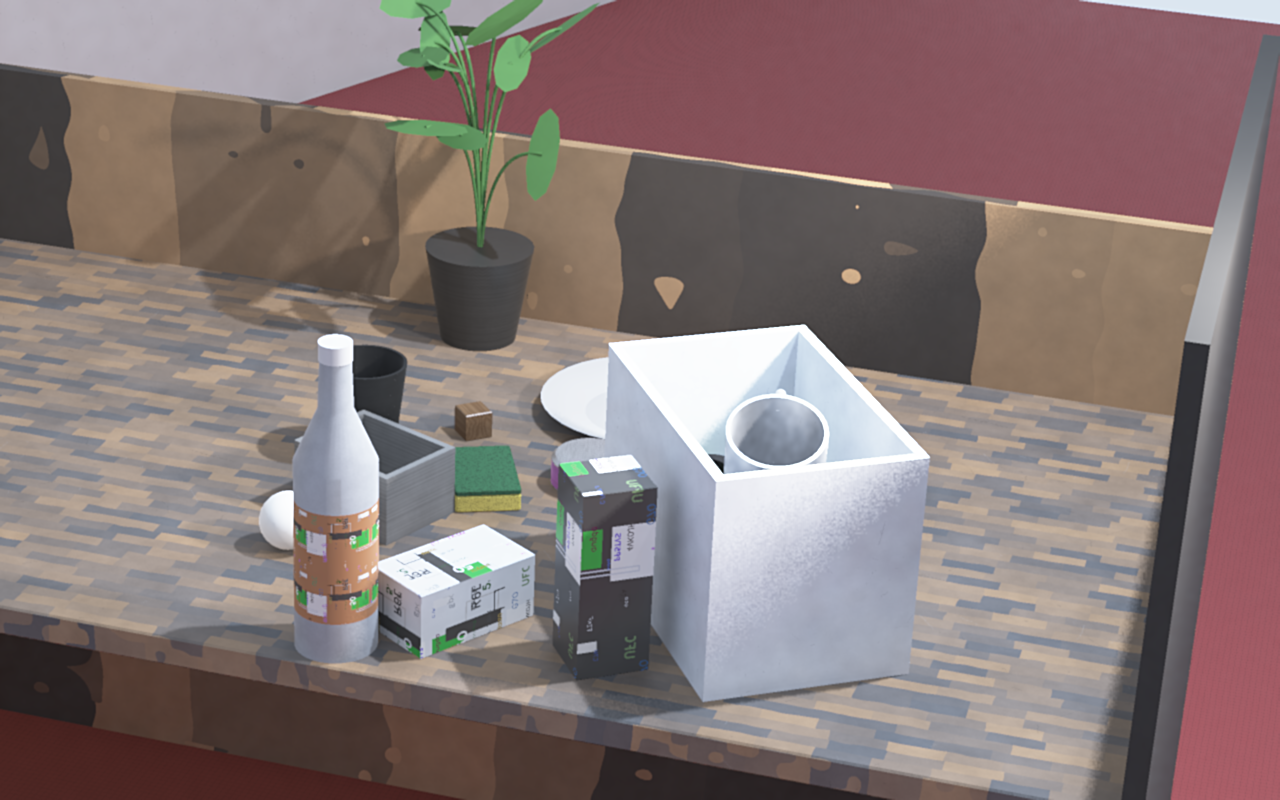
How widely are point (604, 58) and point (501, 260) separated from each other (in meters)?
3.312

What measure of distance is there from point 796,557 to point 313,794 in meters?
1.282

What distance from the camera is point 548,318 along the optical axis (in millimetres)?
3229

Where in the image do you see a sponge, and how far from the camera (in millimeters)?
(486, 479), 2794 millimeters

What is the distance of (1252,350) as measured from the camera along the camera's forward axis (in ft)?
16.306

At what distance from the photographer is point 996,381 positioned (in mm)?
3107

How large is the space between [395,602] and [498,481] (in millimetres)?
301

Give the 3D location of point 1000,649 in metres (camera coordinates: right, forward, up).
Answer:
(0.336, 2.575, -0.232)

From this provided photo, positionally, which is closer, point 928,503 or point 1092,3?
point 928,503

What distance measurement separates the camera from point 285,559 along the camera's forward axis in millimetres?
2674

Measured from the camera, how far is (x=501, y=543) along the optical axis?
8.474 feet

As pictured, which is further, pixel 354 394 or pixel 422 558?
pixel 354 394

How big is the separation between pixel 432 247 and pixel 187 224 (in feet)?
1.183

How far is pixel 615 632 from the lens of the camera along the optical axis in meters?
2.483

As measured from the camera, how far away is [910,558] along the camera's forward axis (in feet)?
8.117

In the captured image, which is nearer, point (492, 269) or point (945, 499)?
point (945, 499)

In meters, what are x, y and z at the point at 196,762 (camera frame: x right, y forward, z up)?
(-0.575, 3.587, -0.470)

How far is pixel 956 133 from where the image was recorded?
5981mm
